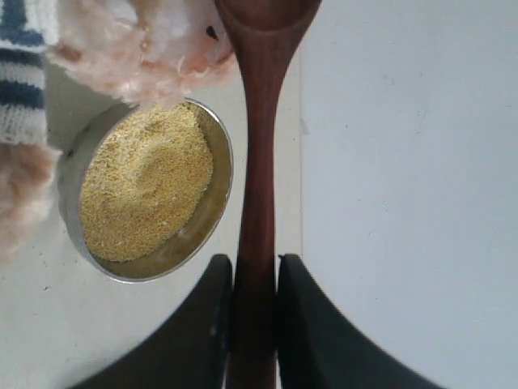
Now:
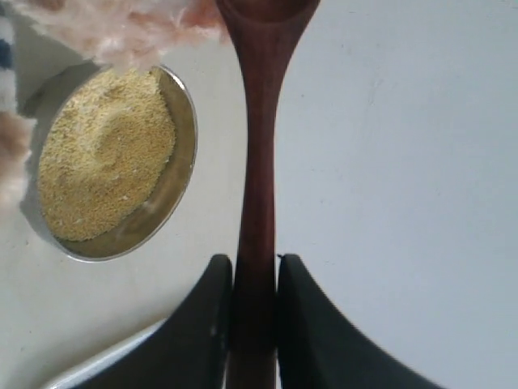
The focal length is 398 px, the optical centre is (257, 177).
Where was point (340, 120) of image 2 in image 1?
[385, 150]
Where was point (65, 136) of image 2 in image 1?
[108, 166]
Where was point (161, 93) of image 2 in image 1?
[199, 126]
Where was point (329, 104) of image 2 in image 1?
[374, 134]
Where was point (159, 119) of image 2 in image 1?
[197, 150]
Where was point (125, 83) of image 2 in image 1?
[164, 118]
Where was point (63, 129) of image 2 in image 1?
[106, 159]
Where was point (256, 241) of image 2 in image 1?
moved
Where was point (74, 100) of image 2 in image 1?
[116, 134]
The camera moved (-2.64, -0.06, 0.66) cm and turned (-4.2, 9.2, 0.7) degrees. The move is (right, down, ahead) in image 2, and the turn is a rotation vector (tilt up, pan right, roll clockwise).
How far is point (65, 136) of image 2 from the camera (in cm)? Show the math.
Same point in image 1: (108, 166)
Lens distortion: small
With the camera's turn undone = (108, 166) rotated by (4.2, -9.2, -0.7) degrees = (28, 137)
Shift in x = 28 - 65 = -37 px
Pixels from centre = 28 - 257 = -229 px
Depth = (focal length * move right - pixels from centre * move ahead) / shift = (398 * (-2.64) - (-229) * 0.66) / (-37) = (-1050.72 - (-151.14)) / (-37) = -899.58 / (-37) = 24.3 cm
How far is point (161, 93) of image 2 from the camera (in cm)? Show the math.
Same point in image 1: (199, 126)
Lens distortion: small
With the camera's turn undone = (199, 126) rotated by (4.2, -9.2, -0.7) degrees = (130, 95)
Shift in x = 130 - 161 = -31 px
Pixels from centre = 130 - 257 = -127 px
Depth = (focal length * move right - pixels from centre * move ahead) / shift = (398 * (-2.64) - (-127) * 0.66) / (-31) = (-1050.72 - (-83.82)) / (-31) = -966.9 / (-31) = 31.2 cm
